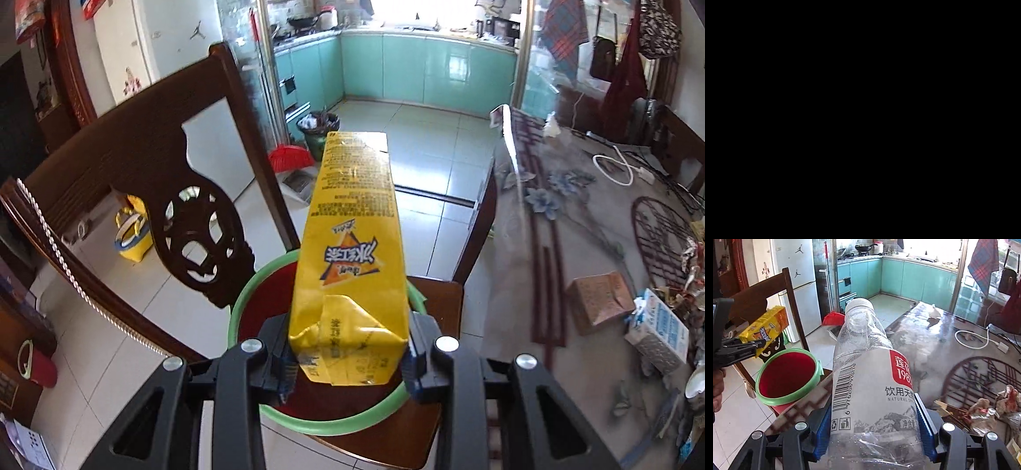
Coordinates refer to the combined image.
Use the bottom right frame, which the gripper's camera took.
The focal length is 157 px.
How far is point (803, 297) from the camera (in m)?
1.496
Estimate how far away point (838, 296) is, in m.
1.674
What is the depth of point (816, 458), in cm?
6.1
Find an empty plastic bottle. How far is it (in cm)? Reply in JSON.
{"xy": [871, 390], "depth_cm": 8.5}
